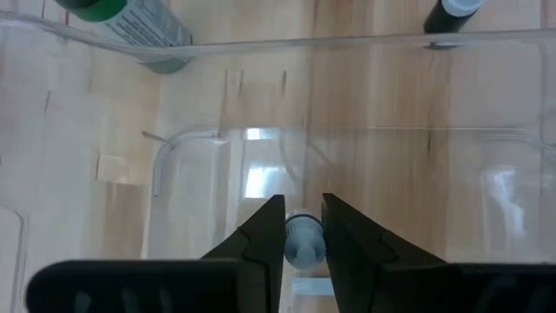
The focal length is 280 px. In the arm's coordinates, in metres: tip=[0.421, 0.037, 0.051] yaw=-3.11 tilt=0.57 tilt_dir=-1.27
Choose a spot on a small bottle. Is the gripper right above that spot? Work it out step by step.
Small bottle: pixel (137, 22)
Spot straight below the gripper: (306, 208)
Gap right in the picture ≈ -0.079 m
Gap up in the picture ≈ 0.089 m
Picture right, in the arm's axes = (cos(yaw), sin(yaw)) = (cos(-3.11), sin(-3.11)) = (-1.000, -0.032)
Picture up, in the arm's axes = (-sin(yaw), cos(yaw)) = (0.032, -1.000)
Move = gap right × picture right + gap up × picture up = -0.079 × (-1.000, -0.032) + 0.089 × (0.032, -1.000) = (0.082, -0.086) m
New position = tip + move = (0.421, 0.037) + (0.082, -0.086) = (0.503, -0.049) m
Length of the move = √(0.082² + (-0.086)²) = 0.119 m
Lined up (within 0.02 m)? 0.119 ≥ 0.02, so no
